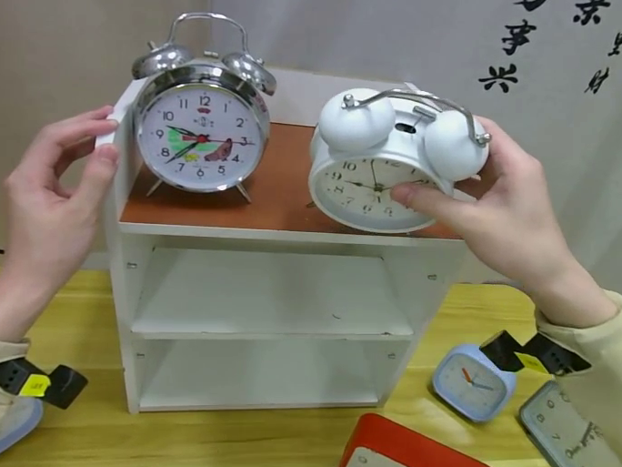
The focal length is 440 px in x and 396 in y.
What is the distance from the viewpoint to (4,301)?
0.280 metres

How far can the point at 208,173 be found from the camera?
358 mm

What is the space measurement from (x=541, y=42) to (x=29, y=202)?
0.576 metres

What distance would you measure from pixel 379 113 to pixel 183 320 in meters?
0.315

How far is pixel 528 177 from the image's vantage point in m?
0.277

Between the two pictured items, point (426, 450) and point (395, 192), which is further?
point (426, 450)

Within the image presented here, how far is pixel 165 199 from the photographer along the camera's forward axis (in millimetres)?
365

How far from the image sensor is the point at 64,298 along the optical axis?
642 millimetres

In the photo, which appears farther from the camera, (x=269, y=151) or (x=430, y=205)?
(x=269, y=151)

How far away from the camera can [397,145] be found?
27.4cm

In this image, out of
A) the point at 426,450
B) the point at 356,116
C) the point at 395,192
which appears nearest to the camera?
the point at 356,116

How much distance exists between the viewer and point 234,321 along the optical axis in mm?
463

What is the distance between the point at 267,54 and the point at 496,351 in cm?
43.4

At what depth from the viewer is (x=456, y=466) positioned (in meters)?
0.442

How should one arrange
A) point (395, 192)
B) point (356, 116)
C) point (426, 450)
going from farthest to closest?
point (426, 450) → point (395, 192) → point (356, 116)

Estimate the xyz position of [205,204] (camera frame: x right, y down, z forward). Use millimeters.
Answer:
(-92, -28, 374)

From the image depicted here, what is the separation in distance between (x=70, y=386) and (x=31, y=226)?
0.437 ft

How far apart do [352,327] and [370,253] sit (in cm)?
13.7

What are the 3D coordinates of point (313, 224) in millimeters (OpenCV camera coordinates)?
(2, -9, 384)

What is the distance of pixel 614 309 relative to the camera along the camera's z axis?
0.931 ft

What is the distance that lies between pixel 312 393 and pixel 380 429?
0.128m

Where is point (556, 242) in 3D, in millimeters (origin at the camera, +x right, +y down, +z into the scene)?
(153, 6, 278)
